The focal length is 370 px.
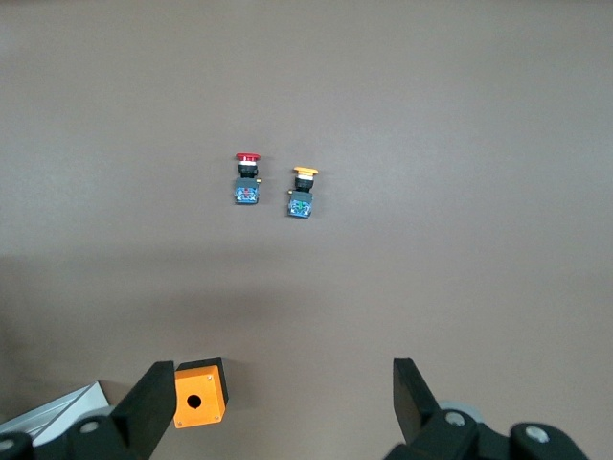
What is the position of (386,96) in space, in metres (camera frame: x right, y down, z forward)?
(0.125, -0.217, 0.594)

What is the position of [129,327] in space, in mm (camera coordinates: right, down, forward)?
(-300, 160, 617)

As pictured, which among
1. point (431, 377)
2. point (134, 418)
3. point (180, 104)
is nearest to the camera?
point (134, 418)

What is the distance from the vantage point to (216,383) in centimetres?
57.2

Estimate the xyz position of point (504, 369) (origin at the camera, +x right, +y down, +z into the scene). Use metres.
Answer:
(0.337, 0.238, 0.635)

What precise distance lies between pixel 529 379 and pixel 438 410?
0.658m

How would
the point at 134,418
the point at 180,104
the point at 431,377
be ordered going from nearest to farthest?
the point at 134,418 < the point at 180,104 < the point at 431,377

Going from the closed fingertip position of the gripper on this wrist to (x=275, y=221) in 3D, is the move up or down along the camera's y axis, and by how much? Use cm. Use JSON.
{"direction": "up", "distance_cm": 7.6}

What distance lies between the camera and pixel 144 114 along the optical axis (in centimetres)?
58.9

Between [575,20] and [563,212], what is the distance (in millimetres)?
307

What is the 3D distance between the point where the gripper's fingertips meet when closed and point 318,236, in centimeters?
45.1

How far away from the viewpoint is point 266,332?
0.622 meters

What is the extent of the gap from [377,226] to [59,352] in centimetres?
57.3

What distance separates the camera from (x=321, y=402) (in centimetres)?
63.4

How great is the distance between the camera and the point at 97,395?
601 millimetres

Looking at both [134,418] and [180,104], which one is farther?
[180,104]

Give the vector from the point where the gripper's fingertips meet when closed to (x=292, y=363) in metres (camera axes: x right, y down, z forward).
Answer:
(-0.017, 0.164, 0.464)

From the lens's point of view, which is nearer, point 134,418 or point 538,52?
point 134,418

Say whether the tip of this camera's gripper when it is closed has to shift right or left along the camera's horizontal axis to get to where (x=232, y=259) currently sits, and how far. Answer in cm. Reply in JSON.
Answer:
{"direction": "left", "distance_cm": 11.5}

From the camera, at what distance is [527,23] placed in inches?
23.18

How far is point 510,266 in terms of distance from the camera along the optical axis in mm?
620

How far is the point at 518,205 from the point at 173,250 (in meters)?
0.576

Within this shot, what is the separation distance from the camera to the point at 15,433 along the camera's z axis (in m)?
0.100

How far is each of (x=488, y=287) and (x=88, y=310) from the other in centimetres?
67.3

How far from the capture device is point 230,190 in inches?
23.68

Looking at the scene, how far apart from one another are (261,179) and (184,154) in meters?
0.131
